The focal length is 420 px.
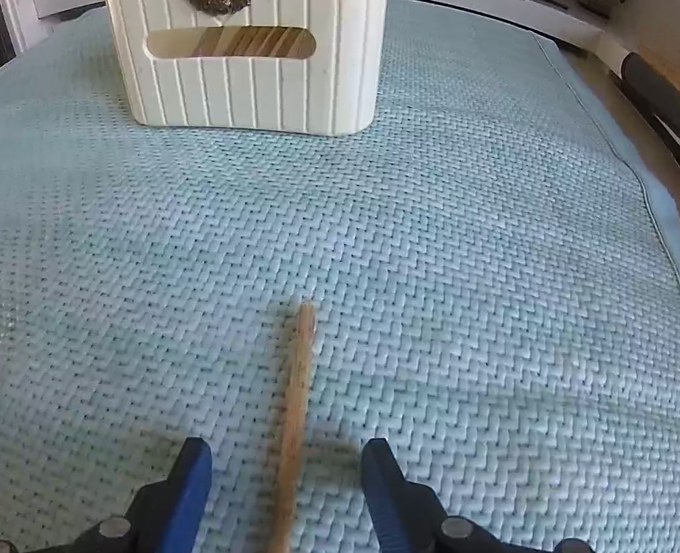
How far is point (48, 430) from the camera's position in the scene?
110 millimetres

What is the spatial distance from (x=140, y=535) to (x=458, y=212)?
187mm

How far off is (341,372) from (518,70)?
39.8cm

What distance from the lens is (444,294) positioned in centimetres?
16.5

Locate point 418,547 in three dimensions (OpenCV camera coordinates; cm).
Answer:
(1.7, 5.1, 6.7)

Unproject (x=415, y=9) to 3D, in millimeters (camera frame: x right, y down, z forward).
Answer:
(116, -374, 486)

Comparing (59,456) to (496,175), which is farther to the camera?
(496,175)

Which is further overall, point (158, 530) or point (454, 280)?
point (454, 280)

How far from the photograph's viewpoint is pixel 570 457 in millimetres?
123

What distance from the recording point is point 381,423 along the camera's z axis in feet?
0.417

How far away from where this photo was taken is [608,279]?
0.603 ft

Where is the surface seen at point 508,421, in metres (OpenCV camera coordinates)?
(0.060, 0.048, 0.131)

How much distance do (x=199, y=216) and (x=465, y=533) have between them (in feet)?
0.539

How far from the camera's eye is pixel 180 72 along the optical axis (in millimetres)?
205

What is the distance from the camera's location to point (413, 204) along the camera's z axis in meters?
0.198

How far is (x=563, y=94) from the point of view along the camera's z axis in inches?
13.93

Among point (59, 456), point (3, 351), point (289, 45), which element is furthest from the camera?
point (289, 45)

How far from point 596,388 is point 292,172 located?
174 mm

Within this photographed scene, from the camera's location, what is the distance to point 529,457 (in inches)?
4.82

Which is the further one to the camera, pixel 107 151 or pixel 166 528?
pixel 107 151

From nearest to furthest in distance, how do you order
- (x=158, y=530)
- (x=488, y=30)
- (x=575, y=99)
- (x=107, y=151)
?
1. (x=158, y=530)
2. (x=107, y=151)
3. (x=575, y=99)
4. (x=488, y=30)

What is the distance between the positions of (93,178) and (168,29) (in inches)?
3.69
